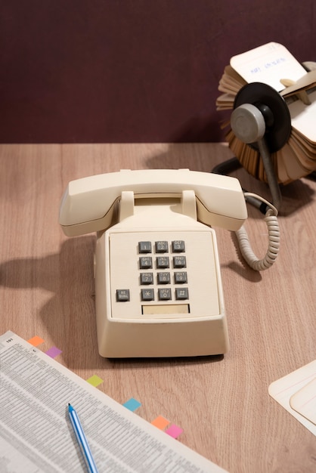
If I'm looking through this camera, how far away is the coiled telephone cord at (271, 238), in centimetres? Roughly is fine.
Roughly 125 centimetres

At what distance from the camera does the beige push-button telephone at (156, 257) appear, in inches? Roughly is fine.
Roughly 44 inches

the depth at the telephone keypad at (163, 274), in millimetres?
Roughly 1113 millimetres

